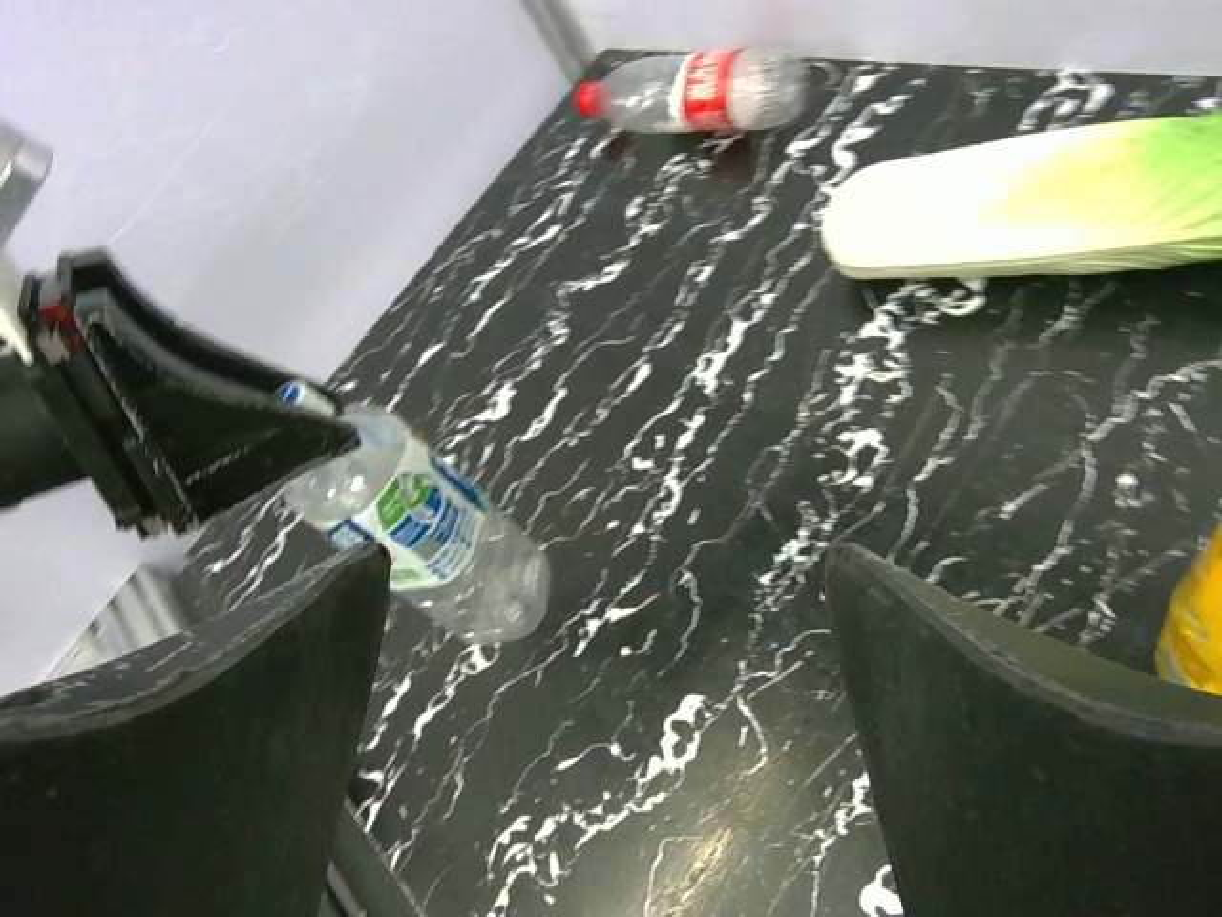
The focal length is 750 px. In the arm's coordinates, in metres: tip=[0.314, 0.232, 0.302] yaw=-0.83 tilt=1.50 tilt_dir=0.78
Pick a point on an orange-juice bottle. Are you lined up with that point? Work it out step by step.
Orange-juice bottle: pixel (1190, 640)
Going straight down, the gripper lands at: (885, 814)
Error right in the picture ≈ 0.133 m
Error up in the picture ≈ 0.036 m
Picture right, in the arm's axes = (cos(yaw), sin(yaw)) = (cos(-0.83), sin(-0.83)) = (0.675, -0.738)
Picture up, in the arm's axes = (-sin(yaw), cos(yaw)) = (0.738, 0.675)
Move = error right × picture right + error up × picture up = 0.133 × (0.675, -0.738) + 0.036 × (0.738, 0.675) = (0.116, -0.074) m
Goal = tip + move = (0.314, 0.232) + (0.116, -0.074) = (0.430, 0.158) m
Length of the move = √(0.116² + (-0.074)²) = 0.138 m
Lined up (within 0.02 m)? 0.138 ≥ 0.02, so no
